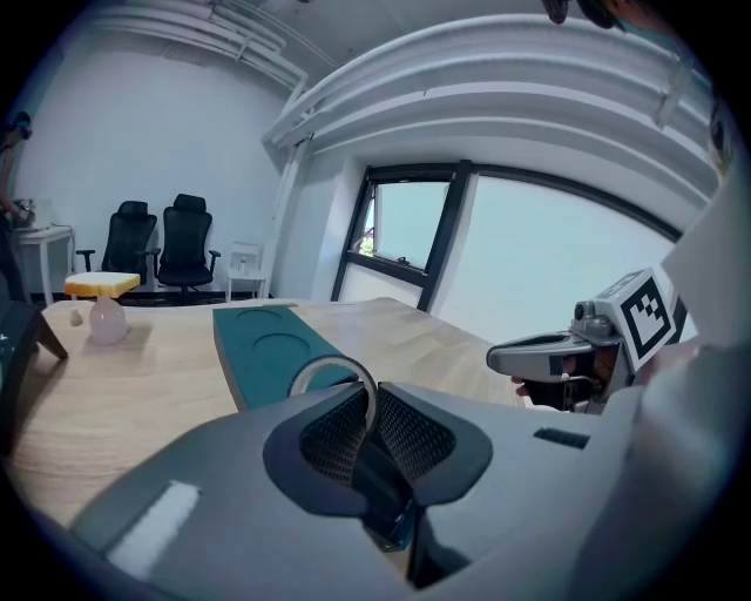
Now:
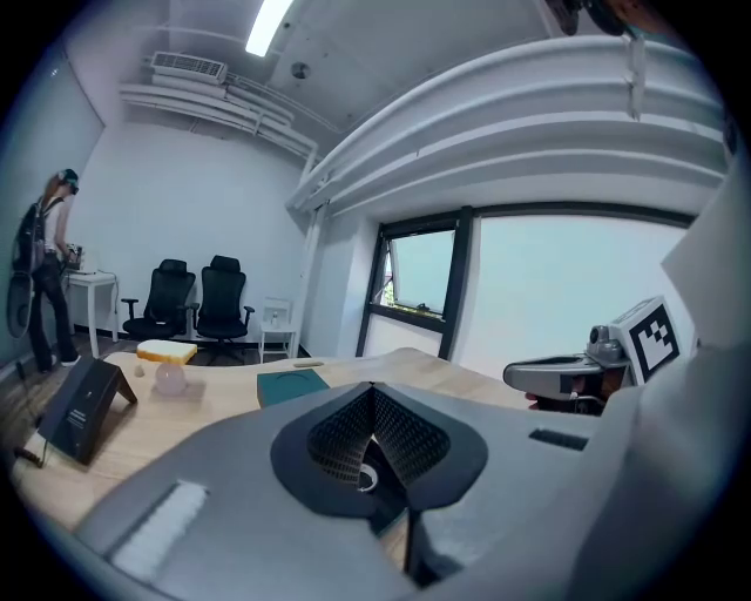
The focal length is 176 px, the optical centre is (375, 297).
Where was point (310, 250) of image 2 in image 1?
[285, 190]
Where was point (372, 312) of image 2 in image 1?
[350, 261]
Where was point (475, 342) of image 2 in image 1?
[455, 300]
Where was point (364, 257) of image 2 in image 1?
[346, 201]
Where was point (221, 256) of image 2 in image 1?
[185, 195]
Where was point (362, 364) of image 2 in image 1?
[338, 308]
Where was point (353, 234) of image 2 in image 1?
[336, 174]
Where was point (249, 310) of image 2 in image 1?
[214, 254]
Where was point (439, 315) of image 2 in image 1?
[420, 269]
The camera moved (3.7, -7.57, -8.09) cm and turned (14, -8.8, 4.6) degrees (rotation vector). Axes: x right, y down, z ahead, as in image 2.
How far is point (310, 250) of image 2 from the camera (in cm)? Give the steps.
Match in image 1: (285, 190)
Lens distortion: too large to triangulate
Depth by eye ≈ 200.2 cm
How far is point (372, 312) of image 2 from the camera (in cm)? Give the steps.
Match in image 1: (350, 261)
Lens distortion: small
Without the rotation = (350, 261) rotated by (-14, 8.8, -4.6) degrees = (376, 306)
Disparity in y = 306 - 312 = -6 px, too small to triangulate
Depth by eye ≈ 183.9 cm
